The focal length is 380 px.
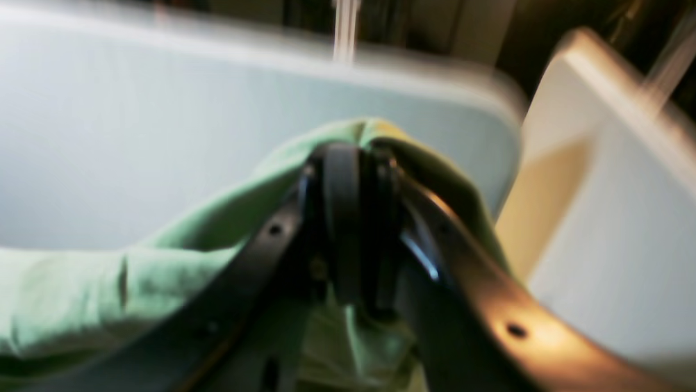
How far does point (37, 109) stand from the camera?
0.569 m

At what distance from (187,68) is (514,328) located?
0.538 meters

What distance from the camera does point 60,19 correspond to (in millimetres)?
497

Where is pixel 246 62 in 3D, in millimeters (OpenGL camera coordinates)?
(-127, 168, -487)

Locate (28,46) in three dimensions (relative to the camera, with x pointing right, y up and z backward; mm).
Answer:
(-425, 198, -520)

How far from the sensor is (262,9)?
251.5 centimetres

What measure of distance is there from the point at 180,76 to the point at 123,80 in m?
0.085

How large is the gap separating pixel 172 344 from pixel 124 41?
55.9 cm

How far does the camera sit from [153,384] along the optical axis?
0.164ft

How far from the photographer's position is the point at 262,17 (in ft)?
8.321

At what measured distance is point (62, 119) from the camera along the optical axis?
0.571 meters

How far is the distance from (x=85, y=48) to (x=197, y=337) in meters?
0.597

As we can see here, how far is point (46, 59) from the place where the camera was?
0.526 m

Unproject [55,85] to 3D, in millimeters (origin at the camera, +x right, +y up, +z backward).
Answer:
(-408, 154, -545)

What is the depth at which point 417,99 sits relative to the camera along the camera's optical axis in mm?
464

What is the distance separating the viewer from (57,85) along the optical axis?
545 millimetres
